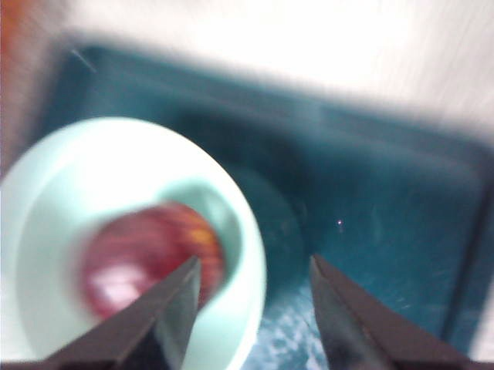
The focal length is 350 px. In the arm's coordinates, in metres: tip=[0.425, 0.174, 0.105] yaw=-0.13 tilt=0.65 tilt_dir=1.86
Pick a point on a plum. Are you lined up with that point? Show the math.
Plum: at (147, 258)
Where the gripper would land if lowered vertically: (266, 266)
Offset right in the picture ≈ -0.051 m
Offset up in the picture ≈ 0.003 m
Picture right, in the arm's axes = (cos(yaw), sin(yaw)) = (cos(-0.13), sin(-0.13)) = (0.992, -0.130)
Picture up, in the arm's axes = (-sin(yaw), cos(yaw)) = (0.130, 0.992)
Move = offset right × picture right + offset up × picture up = -0.051 × (0.992, -0.130) + 0.003 × (0.130, 0.992) = (-0.050, 0.010) m
Goal = tip + move = (0.425, 0.174) + (-0.050, 0.010) = (0.375, 0.184) m
Distance to move = √((-0.050)² + 0.010²) = 0.051 m
Lined up (within 0.02 m)? 0.051 ≥ 0.02, so no
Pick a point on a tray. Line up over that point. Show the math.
Tray: at (386, 216)
Where the gripper would land if lowered vertically: (266, 266)
Offset right in the picture ≈ 0.049 m
Offset up in the picture ≈ 0.025 m
Picture right, in the arm's axes = (cos(yaw), sin(yaw)) = (cos(-0.13), sin(-0.13)) = (0.992, -0.130)
Picture up, in the arm's axes = (-sin(yaw), cos(yaw)) = (0.130, 0.992)
Move = offset right × picture right + offset up × picture up = 0.049 × (0.992, -0.130) + 0.025 × (0.130, 0.992) = (0.052, 0.018) m
Goal = tip + move = (0.425, 0.174) + (0.052, 0.018) = (0.477, 0.192) m
Distance to move = √(0.052² + 0.018²) = 0.055 m
Lined up already (within 0.02 m)? 0.055 ≥ 0.02, so no
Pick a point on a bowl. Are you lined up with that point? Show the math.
Bowl: at (54, 200)
Where the gripper would land if lowered vertically: (266, 266)
Offset right in the picture ≈ -0.108 m
Offset up in the picture ≈ 0.030 m
Picture right, in the arm's axes = (cos(yaw), sin(yaw)) = (cos(-0.13), sin(-0.13)) = (0.992, -0.130)
Picture up, in the arm's axes = (-sin(yaw), cos(yaw)) = (0.130, 0.992)
Move = offset right × picture right + offset up × picture up = -0.108 × (0.992, -0.130) + 0.030 × (0.130, 0.992) = (-0.103, 0.044) m
Goal = tip + move = (0.425, 0.174) + (-0.103, 0.044) = (0.322, 0.218) m
Distance to move = √((-0.103)² + 0.044²) = 0.112 m
Lined up (within 0.02 m)? 0.112 ≥ 0.02, so no
